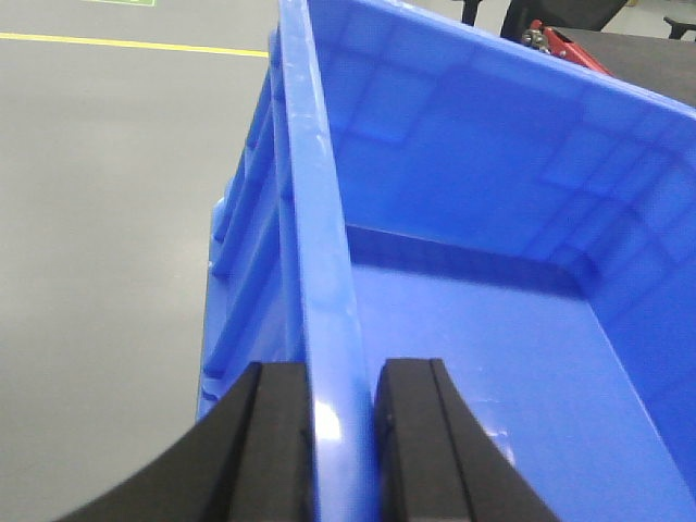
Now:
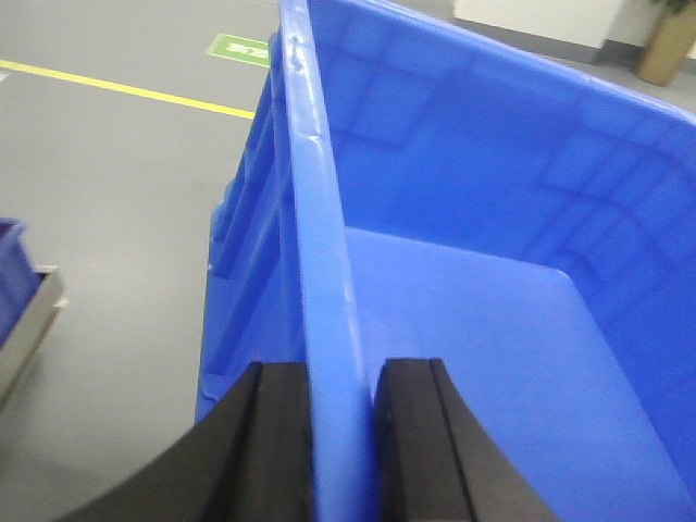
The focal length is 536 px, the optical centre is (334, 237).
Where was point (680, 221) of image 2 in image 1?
[674, 222]
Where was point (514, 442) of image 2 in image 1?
[509, 441]
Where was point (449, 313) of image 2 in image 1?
[445, 314]
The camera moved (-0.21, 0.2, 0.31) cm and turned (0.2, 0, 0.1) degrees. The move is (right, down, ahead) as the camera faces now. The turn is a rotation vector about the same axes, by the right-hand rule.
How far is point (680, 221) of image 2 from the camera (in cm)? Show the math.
Match in image 1: (674, 222)
Lens distortion: small
Without the rotation = (674, 222) rotated by (-0.2, 0, -0.1) degrees = (674, 223)
Shift in x = 674 − 680 = -6 px, too small to triangulate
Depth ≈ 40.3 cm
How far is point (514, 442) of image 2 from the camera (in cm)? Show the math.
Match in image 1: (509, 441)
Lens distortion: small
Without the rotation = (509, 441) rotated by (-0.2, 0, -0.1) degrees = (510, 443)
Shift in x = 510 − 514 = -4 px, too small to triangulate
Depth ≈ 35.8 cm
